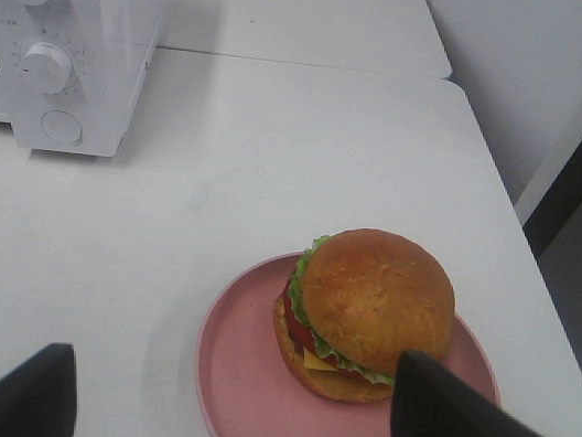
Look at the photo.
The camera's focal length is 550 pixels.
What would it take, sideways and vertically, for the arm to point at the round pink plate located at (252, 407)?
(A) right 1.2 cm and down 16.0 cm (B) right 1.2 cm and up 16.0 cm
(A)
How far are the fingers' ends from the burger located at (365, 313)?
(A) 43.8 cm (B) 21.9 cm (C) 87.6 cm
(B)
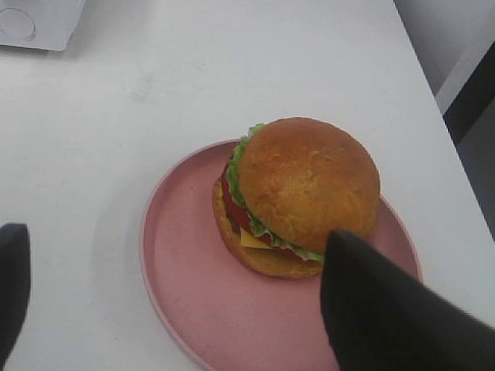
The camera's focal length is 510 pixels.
What would it take, sideways and vertically, for the arm to point at the round pink plate located at (193, 313)?
(A) right 1.1 cm and up 17.0 cm (B) right 1.1 cm and down 17.0 cm
(B)
How far are the fingers' ends from the burger located at (300, 195)?
(A) 15.1 cm (B) 21.9 cm
(B)
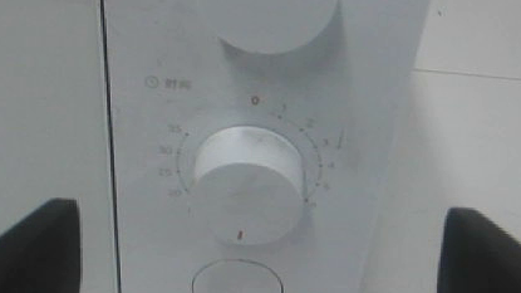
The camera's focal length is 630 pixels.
How far are the fingers' ends from the timer dial located at (249, 174)?
(A) 3.5 cm (B) 14.5 cm (C) 7.1 cm
(C)
